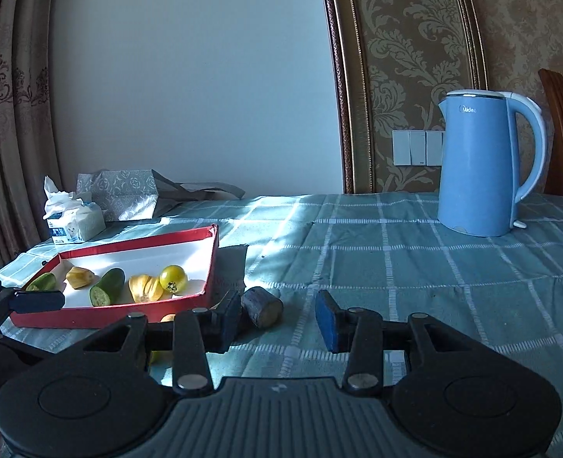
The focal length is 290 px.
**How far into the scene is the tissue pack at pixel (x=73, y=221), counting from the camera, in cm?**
53.9 cm.

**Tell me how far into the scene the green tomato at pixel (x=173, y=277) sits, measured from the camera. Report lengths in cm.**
33.0 cm.

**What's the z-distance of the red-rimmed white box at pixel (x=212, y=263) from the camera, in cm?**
35.4 cm.

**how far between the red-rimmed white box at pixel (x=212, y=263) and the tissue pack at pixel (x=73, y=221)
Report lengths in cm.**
43.3 cm.

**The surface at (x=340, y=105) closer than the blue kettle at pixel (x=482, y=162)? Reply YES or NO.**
NO.

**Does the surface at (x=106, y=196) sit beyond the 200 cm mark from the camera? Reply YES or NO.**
NO.

